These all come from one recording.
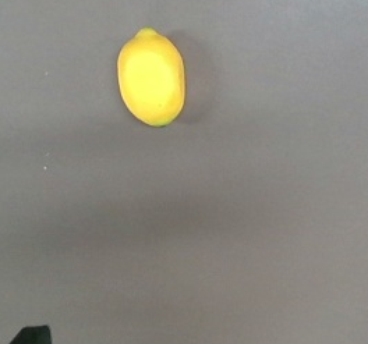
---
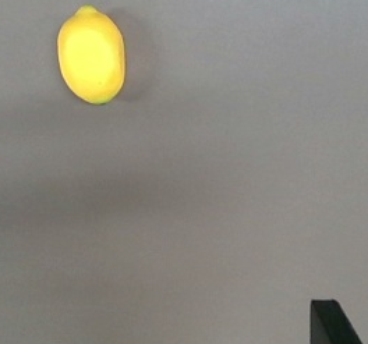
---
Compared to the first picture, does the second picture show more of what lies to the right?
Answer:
yes
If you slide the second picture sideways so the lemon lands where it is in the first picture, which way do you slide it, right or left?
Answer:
right
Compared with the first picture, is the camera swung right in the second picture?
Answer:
yes
